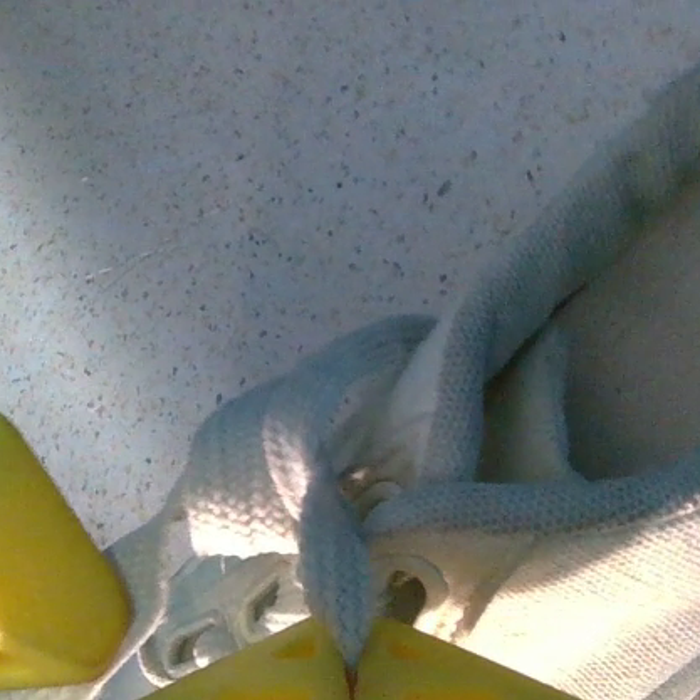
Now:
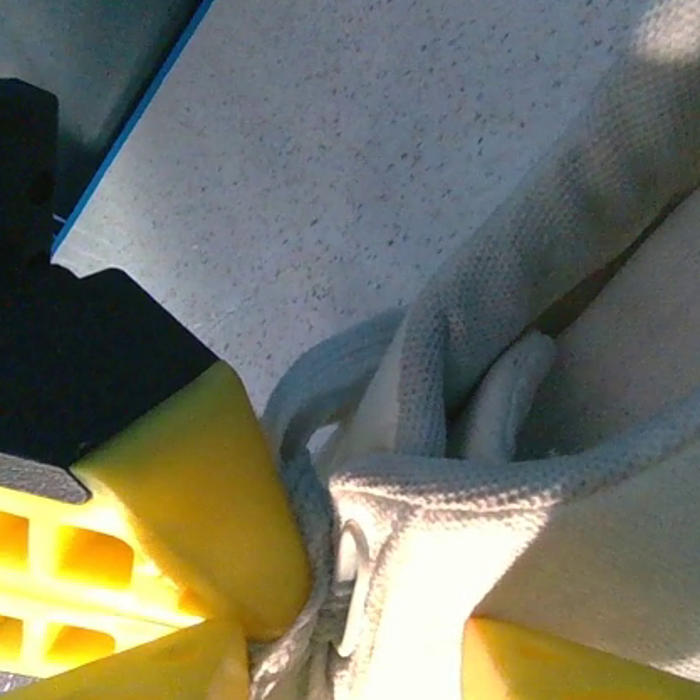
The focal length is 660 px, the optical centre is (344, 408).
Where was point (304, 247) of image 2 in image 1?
[231, 185]
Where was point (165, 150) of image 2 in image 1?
[22, 58]
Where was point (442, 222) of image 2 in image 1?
[399, 165]
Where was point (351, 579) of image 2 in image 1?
moved
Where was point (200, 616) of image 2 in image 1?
moved
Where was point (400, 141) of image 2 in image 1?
[337, 71]
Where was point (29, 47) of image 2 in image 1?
out of view
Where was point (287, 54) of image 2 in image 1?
out of view
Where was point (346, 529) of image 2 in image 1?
moved
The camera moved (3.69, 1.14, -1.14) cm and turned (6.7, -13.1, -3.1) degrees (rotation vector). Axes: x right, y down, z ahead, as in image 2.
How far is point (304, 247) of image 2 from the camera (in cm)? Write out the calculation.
In image 1: (231, 185)
Lens distortion: small
With the camera's turn undone = (231, 185) rotated by (-6.7, 13.1, 3.1) degrees = (394, 269)
Parallax in x = 394 - 304 = 90 px
Pixels from centre = 394 - 344 = 50 px
Depth = (focal length * move right - pixels from centre * move ahead) / parallax = (660 * 3.69 - 50 * (-1.14)) / 90 = (2435.4 - (-57)) / 90 = 2492.4 / 90 = 27.7 cm
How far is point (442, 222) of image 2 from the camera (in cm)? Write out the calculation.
In image 1: (399, 165)
Lens distortion: small
With the camera's turn undone = (399, 165) rotated by (-6.7, 13.1, 3.1) degrees = (563, 248)
Parallax in x = 563 - 442 = 121 px
Pixels from centre = 563 - 344 = 219 px
Depth = (focal length * move right - pixels from centre * move ahead) / parallax = (660 * 3.69 - 219 * (-1.14)) / 121 = (2435.4 - (-249.66)) / 121 = 2685.06 / 121 = 22.2 cm
